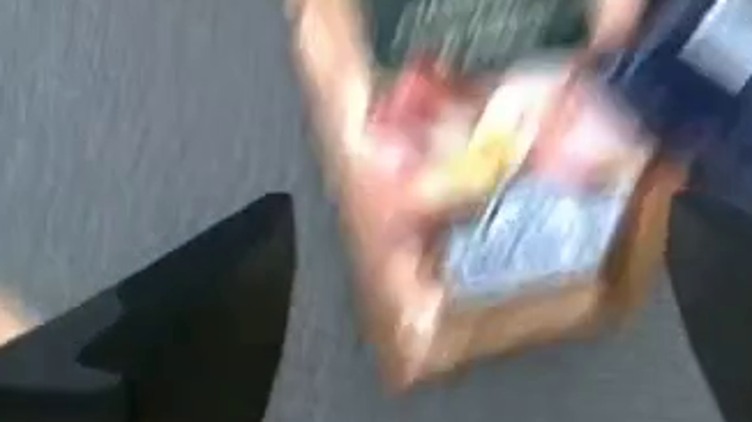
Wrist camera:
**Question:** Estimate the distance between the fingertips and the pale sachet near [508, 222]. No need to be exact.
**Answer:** 19mm

